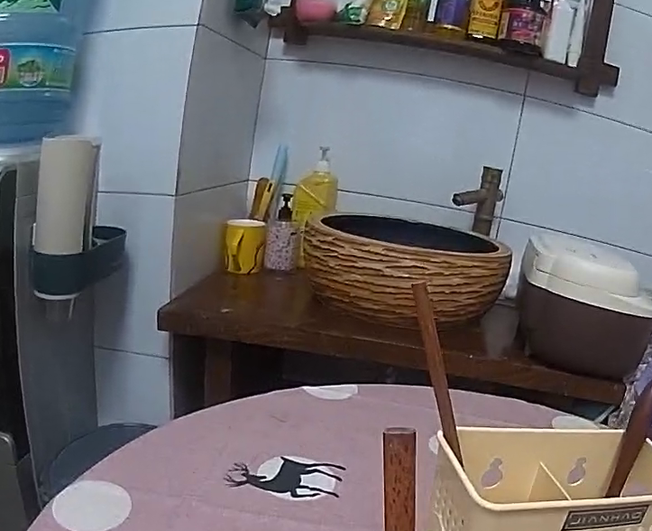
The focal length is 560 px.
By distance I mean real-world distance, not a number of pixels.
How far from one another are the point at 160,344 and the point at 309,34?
29.91 inches

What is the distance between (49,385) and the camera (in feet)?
2.794

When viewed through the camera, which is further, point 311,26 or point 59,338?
point 311,26

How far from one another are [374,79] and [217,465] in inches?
38.86

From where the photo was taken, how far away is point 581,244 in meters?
0.917

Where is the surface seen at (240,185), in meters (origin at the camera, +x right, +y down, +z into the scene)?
(-0.195, -0.186, 1.249)

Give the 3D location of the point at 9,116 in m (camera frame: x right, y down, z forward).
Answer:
(-0.487, -0.260, 0.740)

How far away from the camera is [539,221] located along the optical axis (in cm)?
122.7

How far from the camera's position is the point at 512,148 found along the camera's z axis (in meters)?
1.206

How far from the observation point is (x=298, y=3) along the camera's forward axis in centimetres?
113.1

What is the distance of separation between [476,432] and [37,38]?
82.4 cm

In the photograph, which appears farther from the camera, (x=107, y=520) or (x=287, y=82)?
(x=287, y=82)

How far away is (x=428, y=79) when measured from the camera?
47.52 inches

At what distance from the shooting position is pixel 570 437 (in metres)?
0.289

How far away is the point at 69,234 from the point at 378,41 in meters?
0.796

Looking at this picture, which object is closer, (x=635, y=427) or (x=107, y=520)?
(x=635, y=427)

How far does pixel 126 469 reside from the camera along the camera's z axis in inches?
18.05
